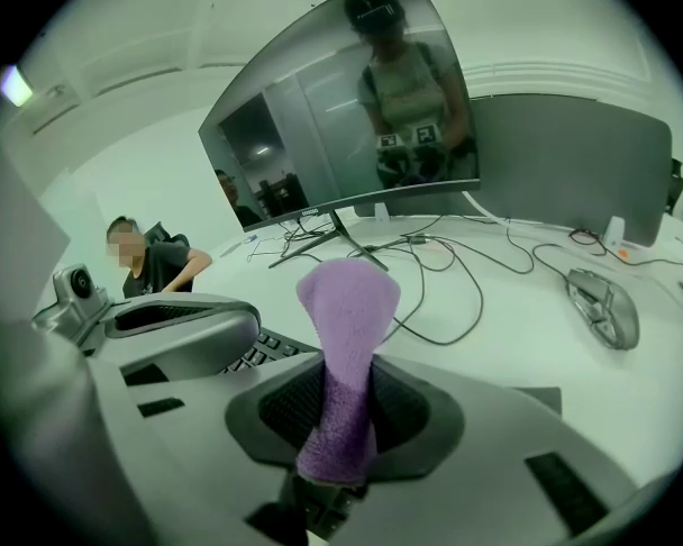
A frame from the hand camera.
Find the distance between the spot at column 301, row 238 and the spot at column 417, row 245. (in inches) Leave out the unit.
16.3

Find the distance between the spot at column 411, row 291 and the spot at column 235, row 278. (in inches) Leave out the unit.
20.0

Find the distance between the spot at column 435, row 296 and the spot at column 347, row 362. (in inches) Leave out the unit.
6.0

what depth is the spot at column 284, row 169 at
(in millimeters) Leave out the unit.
308

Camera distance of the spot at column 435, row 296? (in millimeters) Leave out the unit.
192

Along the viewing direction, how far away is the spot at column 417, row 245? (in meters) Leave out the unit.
0.302

